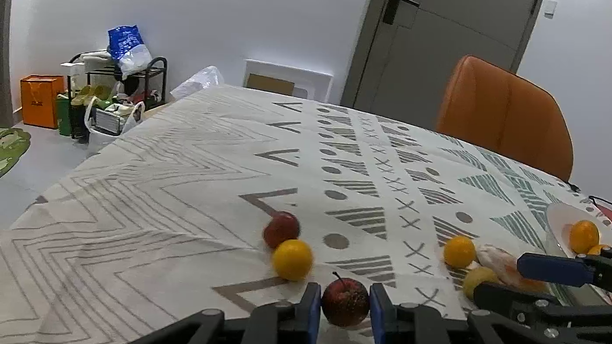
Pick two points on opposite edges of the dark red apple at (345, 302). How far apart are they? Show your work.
Real size ~ 2.2 cm
Opposite edges: (345, 278), (345, 327)
Size in the image = 327 - 278 = 49 px
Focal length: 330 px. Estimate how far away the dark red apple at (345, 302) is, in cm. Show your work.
Depth = focal length * real size / size in the image = 330 * 2.2 / 49 = 14.8 cm
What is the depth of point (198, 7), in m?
1.298
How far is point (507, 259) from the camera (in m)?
0.236
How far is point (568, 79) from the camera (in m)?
1.123
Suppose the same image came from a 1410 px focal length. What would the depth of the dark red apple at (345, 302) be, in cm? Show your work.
Depth = focal length * real size / size in the image = 1410 * 2.2 / 49 = 63.3 cm
